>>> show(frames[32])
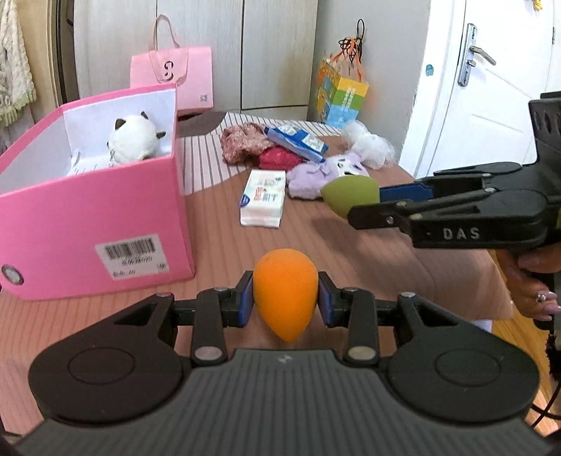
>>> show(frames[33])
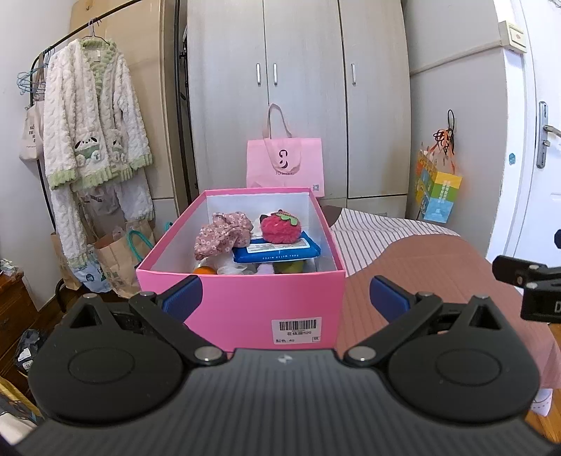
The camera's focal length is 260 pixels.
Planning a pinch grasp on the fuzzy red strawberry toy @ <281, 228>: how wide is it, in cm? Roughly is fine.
Approximately 6 cm.

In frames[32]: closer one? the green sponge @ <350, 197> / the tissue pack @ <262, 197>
The green sponge is closer to the camera.

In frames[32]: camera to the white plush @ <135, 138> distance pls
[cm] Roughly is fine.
About 29 cm from the camera.

